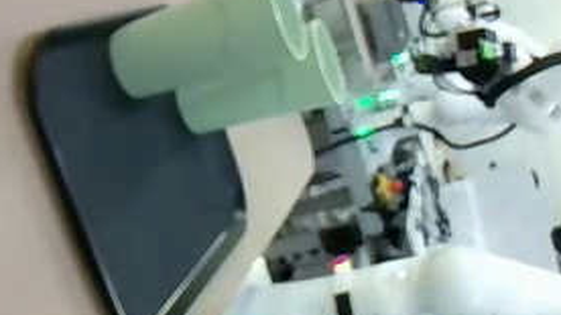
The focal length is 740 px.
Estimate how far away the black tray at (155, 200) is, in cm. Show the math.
Physical size ~ 26.1 cm
Edge pixels: (88, 23), (195, 300)
Size in pixels = sqrt((195 - 88)**2 + (300 - 23)**2) = 297 px
Depth = focal length * physical size / size in pixels = 740 * 26.1 / 297 = 65.0 cm
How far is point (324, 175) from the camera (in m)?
2.606
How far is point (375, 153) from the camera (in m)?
2.517
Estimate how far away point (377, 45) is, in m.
2.415
